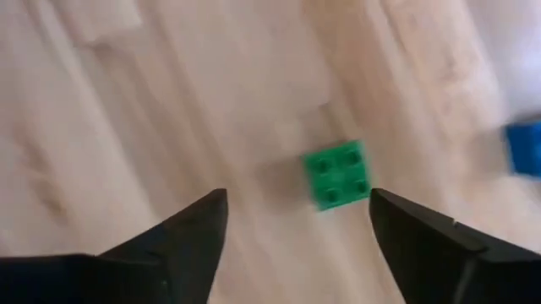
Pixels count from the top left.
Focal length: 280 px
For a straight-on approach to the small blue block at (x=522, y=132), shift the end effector 134mm to the right and 10mm up.
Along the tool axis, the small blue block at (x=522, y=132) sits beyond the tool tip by 59mm.
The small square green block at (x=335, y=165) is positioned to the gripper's right.
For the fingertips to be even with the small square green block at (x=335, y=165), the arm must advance 50mm.
